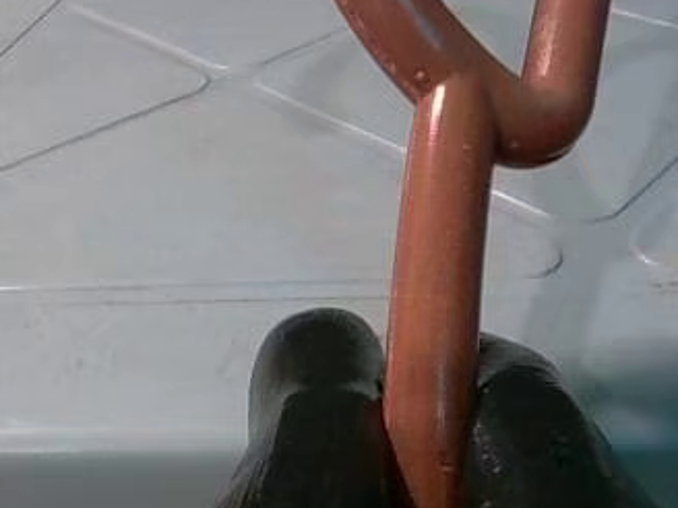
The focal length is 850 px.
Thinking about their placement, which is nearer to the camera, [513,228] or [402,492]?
[402,492]

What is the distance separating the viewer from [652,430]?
130mm

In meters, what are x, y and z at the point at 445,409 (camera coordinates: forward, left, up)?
(0.073, -0.009, -0.014)

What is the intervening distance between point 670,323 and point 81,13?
0.866 feet

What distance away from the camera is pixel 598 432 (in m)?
0.069

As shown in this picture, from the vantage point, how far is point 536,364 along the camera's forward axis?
7.8cm

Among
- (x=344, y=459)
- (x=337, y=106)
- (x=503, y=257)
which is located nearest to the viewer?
(x=344, y=459)

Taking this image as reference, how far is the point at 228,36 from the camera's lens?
29.9cm

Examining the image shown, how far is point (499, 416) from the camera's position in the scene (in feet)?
0.228

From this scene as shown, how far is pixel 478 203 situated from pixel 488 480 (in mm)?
28

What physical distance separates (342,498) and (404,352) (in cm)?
1.7

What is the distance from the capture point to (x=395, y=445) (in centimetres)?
7.3

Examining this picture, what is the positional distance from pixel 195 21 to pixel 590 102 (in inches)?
9.63

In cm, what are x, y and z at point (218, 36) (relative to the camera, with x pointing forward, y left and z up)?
(29.9, 4.2, 7.6)

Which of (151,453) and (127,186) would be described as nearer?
(151,453)

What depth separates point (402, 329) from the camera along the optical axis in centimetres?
7.7

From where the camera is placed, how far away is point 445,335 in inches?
2.96

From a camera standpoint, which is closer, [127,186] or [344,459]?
[344,459]

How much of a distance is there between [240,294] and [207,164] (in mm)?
62

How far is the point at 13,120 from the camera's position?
0.245m

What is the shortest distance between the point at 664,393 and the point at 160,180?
5.07 inches

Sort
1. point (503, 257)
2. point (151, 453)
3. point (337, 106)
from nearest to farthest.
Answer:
point (151, 453)
point (503, 257)
point (337, 106)

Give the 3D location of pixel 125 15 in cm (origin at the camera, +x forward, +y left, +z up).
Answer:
(32.7, 8.2, 9.1)
